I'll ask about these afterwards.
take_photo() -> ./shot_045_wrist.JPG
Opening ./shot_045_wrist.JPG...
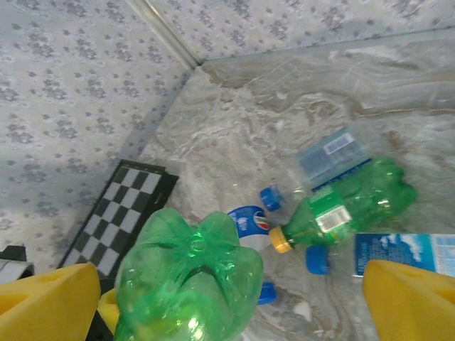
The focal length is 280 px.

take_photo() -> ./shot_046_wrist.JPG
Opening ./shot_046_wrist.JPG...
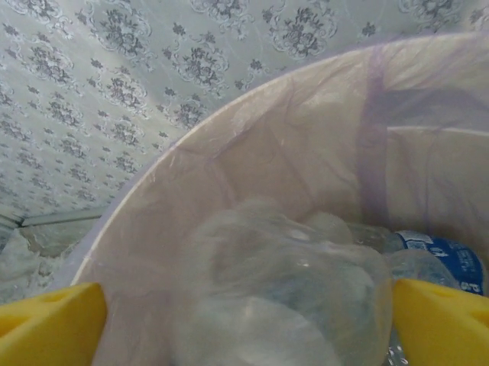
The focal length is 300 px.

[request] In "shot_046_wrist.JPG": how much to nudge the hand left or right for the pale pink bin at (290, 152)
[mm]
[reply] Right 28 millimetres
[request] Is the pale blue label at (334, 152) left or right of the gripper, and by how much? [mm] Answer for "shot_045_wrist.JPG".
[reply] Right 124 millimetres
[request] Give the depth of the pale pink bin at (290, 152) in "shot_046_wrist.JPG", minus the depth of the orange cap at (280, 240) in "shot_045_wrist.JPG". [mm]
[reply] -132 millimetres
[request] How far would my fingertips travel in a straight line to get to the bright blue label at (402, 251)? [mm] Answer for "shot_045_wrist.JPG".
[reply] 213 millimetres
